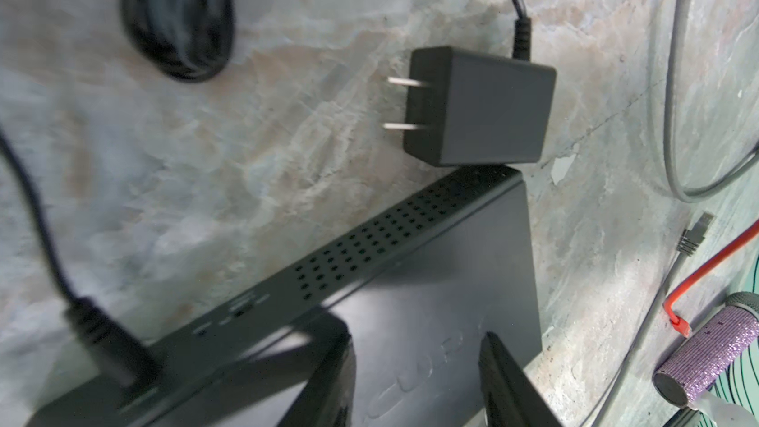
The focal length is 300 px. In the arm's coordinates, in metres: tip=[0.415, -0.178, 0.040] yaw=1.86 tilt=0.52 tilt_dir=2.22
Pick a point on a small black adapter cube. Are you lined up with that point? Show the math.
Small black adapter cube: pixel (480, 109)
Spot straight below the gripper: (397, 324)
Error right in the picture ~ 0.030 m
Error up in the picture ~ 0.066 m
Picture right, in the arm's axes = (cos(yaw), sin(yaw)) = (cos(1.86), sin(1.86)) = (-0.285, 0.958)
Picture up, in the arm's axes = (-sin(yaw), cos(yaw)) = (-0.958, -0.285)
Move = error right * picture right + error up * picture up = 0.030 * (-0.285, 0.958) + 0.066 * (-0.958, -0.285) = (-0.072, 0.010) m
New position = tip + move = (0.415, -0.178) + (-0.072, 0.010) = (0.343, -0.168) m
Length of the move = sqrt((-0.072)**2 + 0.010**2) = 0.073 m
Lined up (within 0.02 m)? 0.073 >= 0.02, so no
